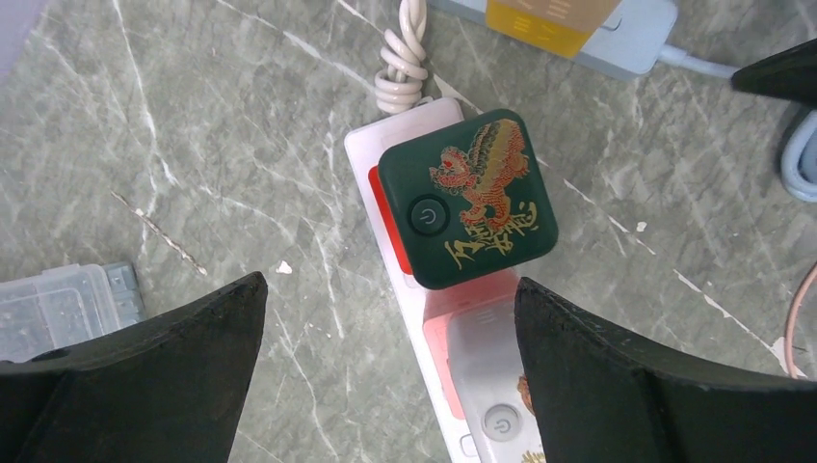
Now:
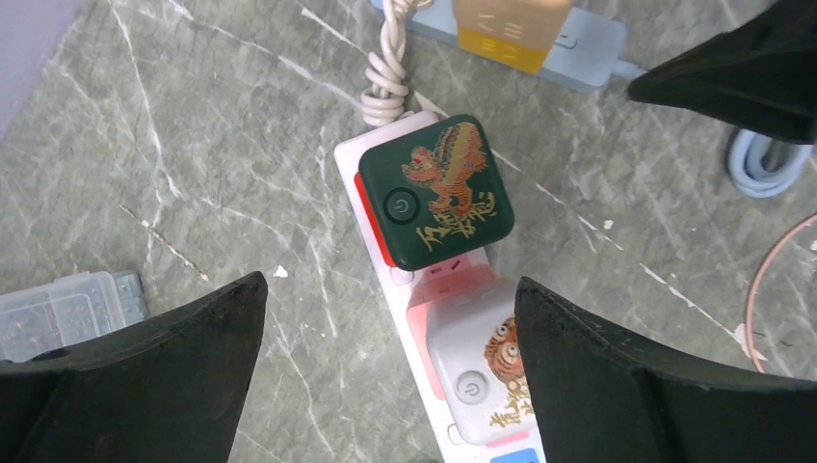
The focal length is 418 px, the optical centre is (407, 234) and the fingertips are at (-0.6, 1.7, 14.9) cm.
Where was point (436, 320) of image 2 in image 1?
[460, 338]
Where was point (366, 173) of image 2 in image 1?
[387, 175]
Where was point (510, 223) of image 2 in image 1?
[553, 238]
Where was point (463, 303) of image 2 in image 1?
[490, 321]
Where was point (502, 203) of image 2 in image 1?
[545, 215]
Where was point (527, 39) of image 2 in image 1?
[573, 19]
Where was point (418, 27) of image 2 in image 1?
[440, 2]
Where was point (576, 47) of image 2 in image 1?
[619, 29]
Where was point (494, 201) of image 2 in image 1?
[536, 212]
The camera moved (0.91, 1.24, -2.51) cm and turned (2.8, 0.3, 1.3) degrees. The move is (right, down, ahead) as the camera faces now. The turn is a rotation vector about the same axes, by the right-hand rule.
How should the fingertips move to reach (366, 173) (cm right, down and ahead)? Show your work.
Same point in image 1: (387, 175)
Lens distortion: small
Without the rotation = (387, 175) rotated by (-2.8, -0.3, -1.3) degrees = (384, 196)
Parallax in y = 196 - 173 = 23 px
Pixels from centre = 196 - 234 = -38 px
Depth = (focal length * move down - pixels from centre * move ahead) / parallax = (418 * 1.24 - (-38) * (-2.51)) / 23 = (518.32 - 95.38) / 23 = 422.94 / 23 = 18.4 cm
Right of the camera = (x - centre x) * depth / focal length = (366 - 407) * 18.4 / 418 = -1.8 cm
Down from the camera = (y - centre y) * depth / focal length = (173 - 234) * 18.4 / 418 = -2.7 cm
Offset = (right, down, depth) - fingertips = (-1.8, -2.7, 18.4) - (-0.6, 1.7, 14.9) = (-1.2, -4.4, 3.5) cm
Would closing now pinch that exact spot? no
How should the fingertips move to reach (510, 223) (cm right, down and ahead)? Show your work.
Same point in image 1: (553, 238)
Lens distortion: small
Without the rotation = (553, 238) rotated by (-2.8, -0.3, -1.3) degrees = (551, 255)
Parallax in x = 551 - 510 = 41 px
Pixels from centre = 551 - 407 = 144 px
Depth = (focal length * move right - pixels from centre * move ahead) / parallax = (418 * 0.91 - 144 * (-2.51)) / 41 = (380.38 - (-361.44)) / 41 = 741.82 / 41 = 18.1 cm
Right of the camera = (x - centre x) * depth / focal length = (510 - 407) * 18.1 / 418 = 4.5 cm
Down from the camera = (y - centre y) * depth / focal length = (223 - 234) * 18.1 / 418 = -0.5 cm
Offset = (right, down, depth) - fingertips = (4.5, -0.5, 18.1) - (-0.6, 1.7, 14.9) = (5.1, -2.2, 3.2) cm
Would closing now pinch that exact spot? no
